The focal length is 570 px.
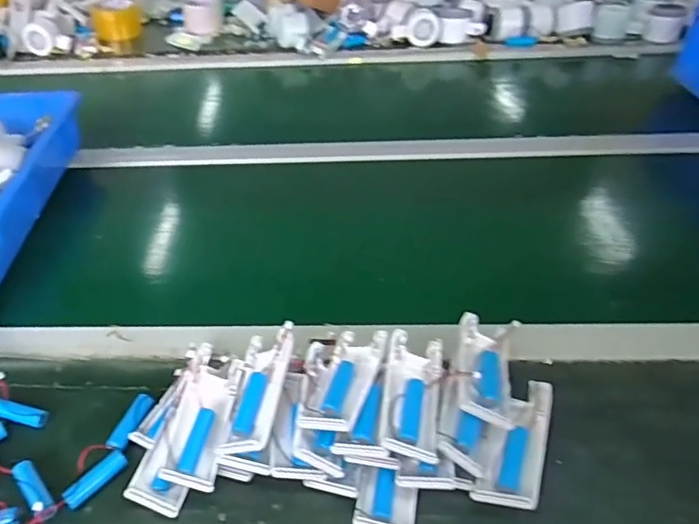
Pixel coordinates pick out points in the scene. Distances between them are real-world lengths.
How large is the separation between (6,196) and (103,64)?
580 millimetres

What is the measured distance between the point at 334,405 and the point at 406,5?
88.4 centimetres

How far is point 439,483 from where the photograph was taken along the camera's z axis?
1.314 ft

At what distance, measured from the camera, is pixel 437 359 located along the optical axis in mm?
450

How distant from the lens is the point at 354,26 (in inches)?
41.25

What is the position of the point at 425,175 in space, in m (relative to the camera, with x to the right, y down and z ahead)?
(0.123, -0.145, 1.001)

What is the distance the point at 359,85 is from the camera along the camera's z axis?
1121 millimetres

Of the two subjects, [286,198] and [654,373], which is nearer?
[654,373]

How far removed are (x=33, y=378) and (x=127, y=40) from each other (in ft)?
2.725

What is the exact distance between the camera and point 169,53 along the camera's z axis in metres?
1.014

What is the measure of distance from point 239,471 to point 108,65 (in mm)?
884

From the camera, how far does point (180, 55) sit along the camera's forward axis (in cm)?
101.0

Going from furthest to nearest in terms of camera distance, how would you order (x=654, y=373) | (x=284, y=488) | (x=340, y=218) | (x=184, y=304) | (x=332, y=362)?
(x=340, y=218) > (x=184, y=304) > (x=654, y=373) > (x=332, y=362) > (x=284, y=488)

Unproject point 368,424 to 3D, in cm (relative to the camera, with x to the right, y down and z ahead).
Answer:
(1.2, 11.5, 40.2)

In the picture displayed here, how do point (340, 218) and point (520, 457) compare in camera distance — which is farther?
point (340, 218)

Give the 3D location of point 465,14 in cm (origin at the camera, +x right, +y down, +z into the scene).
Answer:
(19.6, -43.4, 105.5)

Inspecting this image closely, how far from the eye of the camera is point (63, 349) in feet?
1.609

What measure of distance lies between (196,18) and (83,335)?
0.818 m

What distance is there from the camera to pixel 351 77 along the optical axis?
3.645ft

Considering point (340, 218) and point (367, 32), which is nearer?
point (340, 218)

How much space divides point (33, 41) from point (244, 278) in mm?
618

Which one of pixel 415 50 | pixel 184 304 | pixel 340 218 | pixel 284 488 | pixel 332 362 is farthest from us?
pixel 415 50

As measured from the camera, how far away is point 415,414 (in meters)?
0.407
